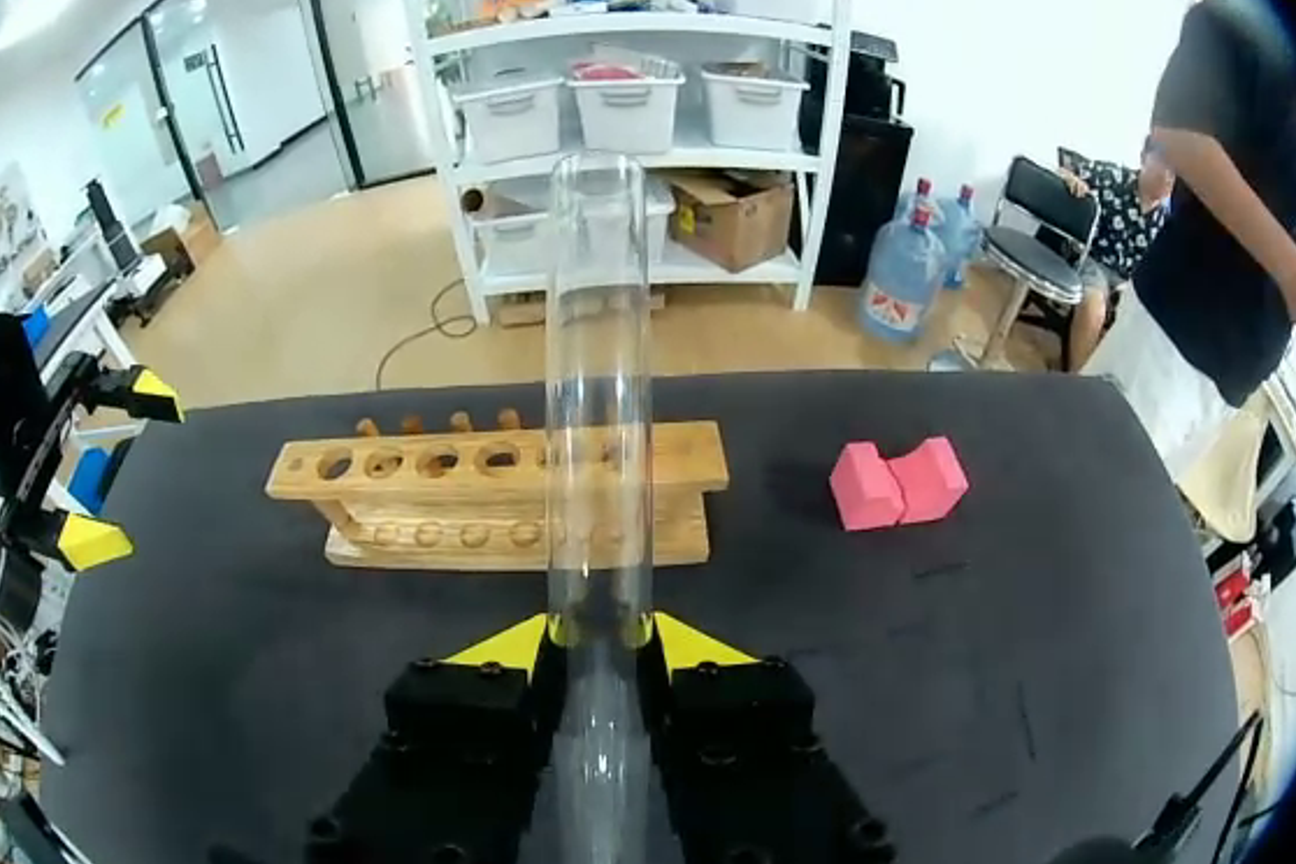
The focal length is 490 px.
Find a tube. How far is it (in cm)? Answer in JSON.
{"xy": [595, 284], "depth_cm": 9.9}
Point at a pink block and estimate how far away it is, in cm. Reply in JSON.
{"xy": [869, 498], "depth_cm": 25.6}
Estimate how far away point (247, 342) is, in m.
1.789
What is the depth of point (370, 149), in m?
2.712
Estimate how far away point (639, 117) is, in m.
1.091
